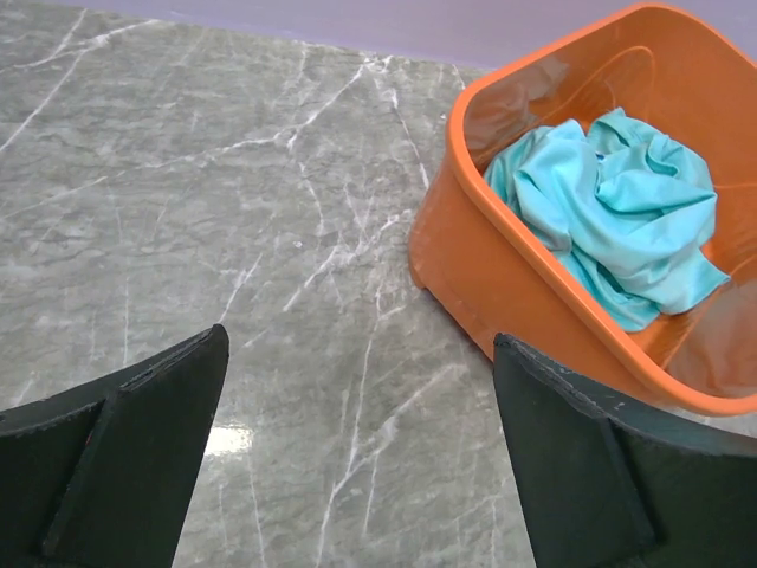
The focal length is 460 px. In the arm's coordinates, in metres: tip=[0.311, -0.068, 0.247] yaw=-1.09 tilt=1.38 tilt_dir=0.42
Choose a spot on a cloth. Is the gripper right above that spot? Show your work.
Cloth: at (616, 198)
Where the gripper would land: (286, 450)
Error right in the picture ≈ 0.300 m
Error up in the picture ≈ 0.246 m
Picture right, in the arm's axes = (cos(yaw), sin(yaw)) = (cos(-1.09), sin(-1.09)) = (0.462, -0.887)
Picture up, in the arm's axes = (-sin(yaw), cos(yaw)) = (0.887, 0.462)
Move = error right × picture right + error up × picture up = 0.300 × (0.462, -0.887) + 0.246 × (0.887, 0.462) = (0.357, -0.152) m
Goal = tip + move = (0.311, -0.068) + (0.357, -0.152) = (0.668, -0.220) m
Distance to move = √(0.357² + (-0.152)²) = 0.388 m
Lined up (within 0.02 m)? 0.388 ≥ 0.02, so no
